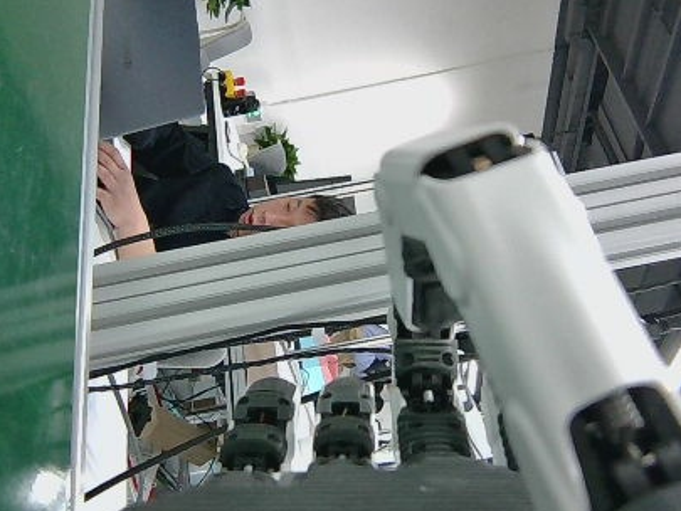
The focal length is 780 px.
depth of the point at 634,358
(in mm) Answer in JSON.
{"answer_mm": 72}
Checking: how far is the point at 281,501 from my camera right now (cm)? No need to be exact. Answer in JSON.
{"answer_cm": 9}
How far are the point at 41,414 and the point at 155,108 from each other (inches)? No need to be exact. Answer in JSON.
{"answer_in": 37}
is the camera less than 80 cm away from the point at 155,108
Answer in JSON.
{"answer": false}
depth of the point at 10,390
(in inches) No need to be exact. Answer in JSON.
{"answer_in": 9}
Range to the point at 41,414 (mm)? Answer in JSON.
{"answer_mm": 249}
